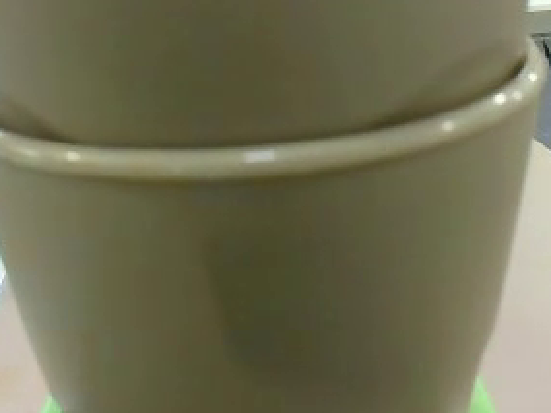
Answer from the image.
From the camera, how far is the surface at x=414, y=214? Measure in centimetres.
~7.4 centimetres
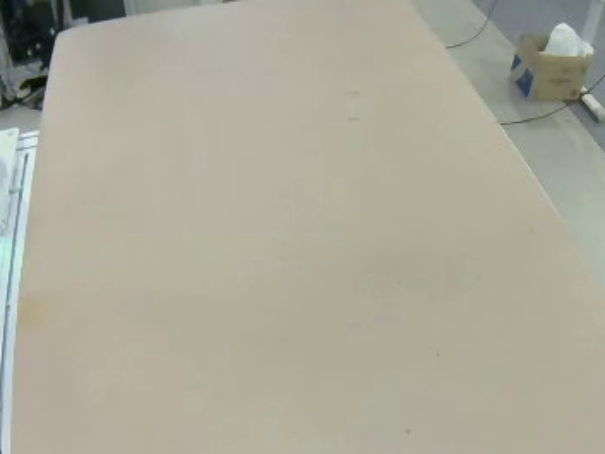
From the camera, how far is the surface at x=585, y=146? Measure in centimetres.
~222.7 centimetres
